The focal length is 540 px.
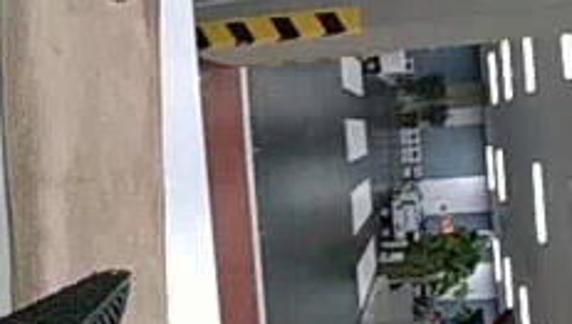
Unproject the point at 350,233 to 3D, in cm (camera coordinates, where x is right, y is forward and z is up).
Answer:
(80.2, 656.0, -86.9)

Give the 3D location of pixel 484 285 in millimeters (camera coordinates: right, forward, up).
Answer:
(3488, 9207, -2175)

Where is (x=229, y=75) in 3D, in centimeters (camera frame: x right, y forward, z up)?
(-30.3, 297.3, 47.9)

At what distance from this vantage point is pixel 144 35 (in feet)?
1.513

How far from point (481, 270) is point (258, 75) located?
7.171m

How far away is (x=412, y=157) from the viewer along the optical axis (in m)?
9.627

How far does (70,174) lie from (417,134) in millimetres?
9631

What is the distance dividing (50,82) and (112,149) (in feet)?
0.253

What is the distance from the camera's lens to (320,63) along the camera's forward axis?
5.500 metres

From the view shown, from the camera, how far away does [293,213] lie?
418.9 centimetres

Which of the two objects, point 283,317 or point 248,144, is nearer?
point 248,144

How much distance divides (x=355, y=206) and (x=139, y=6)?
662.7 cm

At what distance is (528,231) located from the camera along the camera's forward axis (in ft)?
26.895

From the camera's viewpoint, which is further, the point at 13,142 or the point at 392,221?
the point at 392,221

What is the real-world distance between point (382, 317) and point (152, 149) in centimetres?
799.0

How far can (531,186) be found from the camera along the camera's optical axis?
8.206m

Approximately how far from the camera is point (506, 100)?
8.459 m

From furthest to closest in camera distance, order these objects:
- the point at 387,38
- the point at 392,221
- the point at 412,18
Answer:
the point at 392,221 > the point at 387,38 > the point at 412,18

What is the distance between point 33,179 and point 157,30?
188 millimetres

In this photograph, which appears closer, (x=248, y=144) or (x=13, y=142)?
(x=13, y=142)

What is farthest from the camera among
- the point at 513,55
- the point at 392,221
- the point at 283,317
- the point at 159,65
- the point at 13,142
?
the point at 392,221

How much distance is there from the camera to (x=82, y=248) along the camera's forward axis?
0.373m

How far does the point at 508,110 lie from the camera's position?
8320 millimetres
